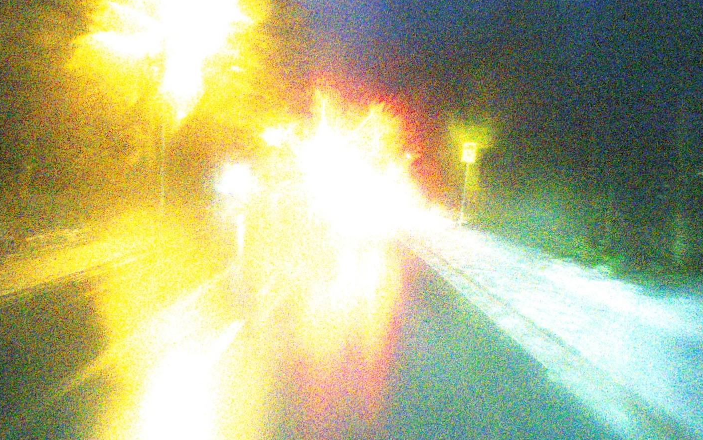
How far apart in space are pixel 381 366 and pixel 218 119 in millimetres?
49766

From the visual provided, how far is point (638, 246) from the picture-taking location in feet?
95.8

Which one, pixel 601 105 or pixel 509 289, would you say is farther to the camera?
pixel 601 105

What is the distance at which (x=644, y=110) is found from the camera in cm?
2920

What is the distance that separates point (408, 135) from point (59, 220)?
11.1 metres

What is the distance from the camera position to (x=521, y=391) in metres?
6.34

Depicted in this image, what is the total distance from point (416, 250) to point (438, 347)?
12.5m

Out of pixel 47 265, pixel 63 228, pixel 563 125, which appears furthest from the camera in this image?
pixel 563 125

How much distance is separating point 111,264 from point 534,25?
1019 cm

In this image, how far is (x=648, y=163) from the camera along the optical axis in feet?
83.1

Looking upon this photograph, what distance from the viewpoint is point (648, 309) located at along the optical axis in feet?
32.8

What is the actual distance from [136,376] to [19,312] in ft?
13.8

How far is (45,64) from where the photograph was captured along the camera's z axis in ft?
56.9

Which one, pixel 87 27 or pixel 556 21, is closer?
pixel 556 21

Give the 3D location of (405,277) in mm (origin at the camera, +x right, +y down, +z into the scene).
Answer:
(970, 983, 14392)

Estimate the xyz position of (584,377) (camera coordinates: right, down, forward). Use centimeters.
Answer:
(192, 124, 664)

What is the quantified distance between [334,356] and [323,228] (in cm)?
1495

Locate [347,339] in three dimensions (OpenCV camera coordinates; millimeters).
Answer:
(-43, 1182, 8453)

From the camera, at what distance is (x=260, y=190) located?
58.8m

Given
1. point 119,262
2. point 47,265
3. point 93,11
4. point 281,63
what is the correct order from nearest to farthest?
1. point 47,265
2. point 119,262
3. point 93,11
4. point 281,63

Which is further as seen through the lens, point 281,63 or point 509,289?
point 281,63

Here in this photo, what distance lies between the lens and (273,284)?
43.1ft

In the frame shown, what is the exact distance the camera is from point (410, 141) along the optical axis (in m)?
26.4
